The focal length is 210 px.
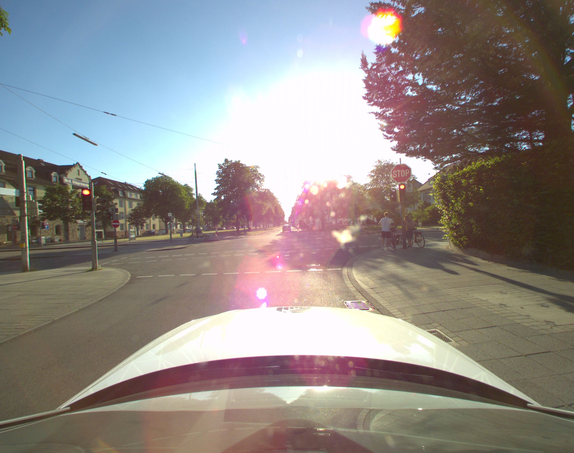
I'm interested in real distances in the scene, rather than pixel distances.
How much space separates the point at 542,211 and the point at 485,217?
5.12ft

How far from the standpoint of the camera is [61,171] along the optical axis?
46641mm

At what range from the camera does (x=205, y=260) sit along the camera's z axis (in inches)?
385

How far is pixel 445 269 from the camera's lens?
578 cm

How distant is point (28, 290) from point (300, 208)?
42.1m

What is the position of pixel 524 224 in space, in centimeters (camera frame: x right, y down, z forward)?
(577, -1, 531)

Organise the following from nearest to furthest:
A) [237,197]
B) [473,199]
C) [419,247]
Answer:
1. [473,199]
2. [419,247]
3. [237,197]

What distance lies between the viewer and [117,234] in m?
58.8

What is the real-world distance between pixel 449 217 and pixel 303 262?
6061 mm

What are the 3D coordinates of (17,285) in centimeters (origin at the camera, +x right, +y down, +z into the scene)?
(-749, 163, 588)

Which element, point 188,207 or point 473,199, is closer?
point 473,199

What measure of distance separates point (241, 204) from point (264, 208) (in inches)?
909

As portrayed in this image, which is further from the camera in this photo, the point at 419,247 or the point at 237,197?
the point at 237,197

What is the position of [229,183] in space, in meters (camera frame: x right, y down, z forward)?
(-10.40, -6.98, 36.43)

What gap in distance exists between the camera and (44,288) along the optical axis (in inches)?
215

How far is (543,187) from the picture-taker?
187 inches

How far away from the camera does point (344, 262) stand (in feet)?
27.7

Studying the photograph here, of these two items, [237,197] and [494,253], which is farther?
[237,197]

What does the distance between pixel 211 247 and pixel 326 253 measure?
29.9 ft

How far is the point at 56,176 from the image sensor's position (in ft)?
145

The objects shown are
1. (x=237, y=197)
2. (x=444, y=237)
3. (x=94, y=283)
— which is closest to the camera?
(x=94, y=283)

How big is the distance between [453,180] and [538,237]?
304cm

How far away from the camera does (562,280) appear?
4191 millimetres
